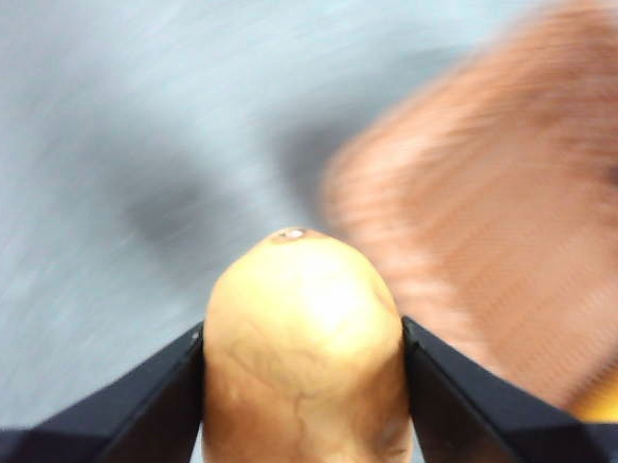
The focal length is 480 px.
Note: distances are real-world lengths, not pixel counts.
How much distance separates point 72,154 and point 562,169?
362 mm

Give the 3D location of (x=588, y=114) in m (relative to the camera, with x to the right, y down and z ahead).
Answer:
(0.215, -0.090, 0.375)

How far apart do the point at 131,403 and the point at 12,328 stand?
270mm

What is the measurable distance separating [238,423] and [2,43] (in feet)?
1.252

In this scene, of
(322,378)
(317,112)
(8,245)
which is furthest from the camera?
(317,112)

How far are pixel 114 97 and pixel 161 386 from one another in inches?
12.82

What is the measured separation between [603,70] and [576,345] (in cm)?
20.5

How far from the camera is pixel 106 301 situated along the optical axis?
321mm

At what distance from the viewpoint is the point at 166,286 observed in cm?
33.1

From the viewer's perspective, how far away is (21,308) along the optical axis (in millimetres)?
309

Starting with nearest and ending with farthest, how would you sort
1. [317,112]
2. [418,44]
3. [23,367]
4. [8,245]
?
[23,367] → [8,245] → [317,112] → [418,44]

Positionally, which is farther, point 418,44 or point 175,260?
point 418,44

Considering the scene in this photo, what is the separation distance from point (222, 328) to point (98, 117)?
306mm

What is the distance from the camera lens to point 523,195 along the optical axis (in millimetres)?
357

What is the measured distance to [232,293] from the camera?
10.9 cm

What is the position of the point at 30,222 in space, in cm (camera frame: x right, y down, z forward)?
(-18.9, -0.6, 32.7)

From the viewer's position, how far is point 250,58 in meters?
0.399

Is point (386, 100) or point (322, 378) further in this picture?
point (386, 100)

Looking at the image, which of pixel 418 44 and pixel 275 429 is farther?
pixel 418 44

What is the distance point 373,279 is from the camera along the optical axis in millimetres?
116

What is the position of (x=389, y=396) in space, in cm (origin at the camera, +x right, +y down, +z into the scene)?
(1.8, 3.7, 10.8)

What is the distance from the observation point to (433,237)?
1.115ft

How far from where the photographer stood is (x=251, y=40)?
405mm
